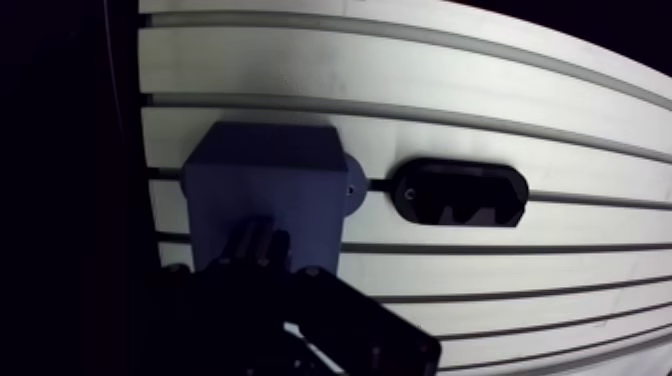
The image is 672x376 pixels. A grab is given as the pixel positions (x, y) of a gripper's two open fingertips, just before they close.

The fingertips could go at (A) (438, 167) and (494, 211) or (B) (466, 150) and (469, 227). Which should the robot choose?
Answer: B

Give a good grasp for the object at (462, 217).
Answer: [[455, 234], [460, 139]]

